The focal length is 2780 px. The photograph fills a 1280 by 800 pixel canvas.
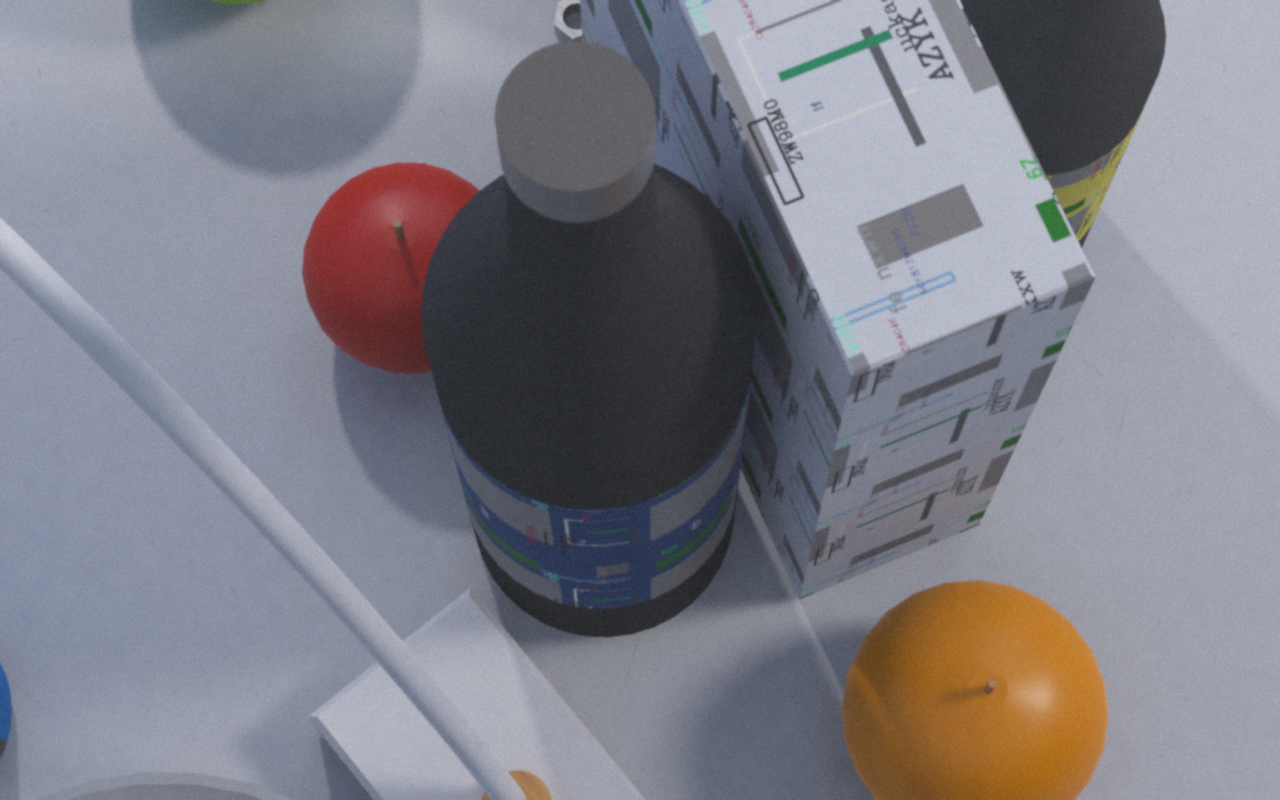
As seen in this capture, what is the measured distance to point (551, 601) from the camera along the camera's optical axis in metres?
0.761

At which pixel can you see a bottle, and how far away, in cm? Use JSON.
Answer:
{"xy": [592, 354], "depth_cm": 58.7}

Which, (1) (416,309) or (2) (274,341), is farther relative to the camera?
(2) (274,341)

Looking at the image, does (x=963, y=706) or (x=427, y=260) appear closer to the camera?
(x=963, y=706)

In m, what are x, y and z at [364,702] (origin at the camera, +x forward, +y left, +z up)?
(0.765, 0.076, -0.083)

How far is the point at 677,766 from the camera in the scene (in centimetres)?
78.5

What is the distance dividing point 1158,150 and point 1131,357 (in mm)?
66

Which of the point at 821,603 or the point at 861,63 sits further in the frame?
the point at 821,603

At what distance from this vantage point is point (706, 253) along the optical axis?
1.979 ft

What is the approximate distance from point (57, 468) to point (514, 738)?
0.161m

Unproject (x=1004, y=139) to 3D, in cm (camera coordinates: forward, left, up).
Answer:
(59.9, -7.9, 5.6)

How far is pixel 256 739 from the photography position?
0.788 m

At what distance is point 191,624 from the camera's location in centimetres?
79.8

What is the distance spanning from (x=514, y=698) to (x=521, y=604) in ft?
0.112

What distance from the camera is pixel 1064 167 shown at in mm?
708

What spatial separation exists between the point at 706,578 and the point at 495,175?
0.142 metres

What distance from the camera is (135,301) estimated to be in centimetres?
82.5

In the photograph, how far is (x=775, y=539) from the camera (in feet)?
2.614
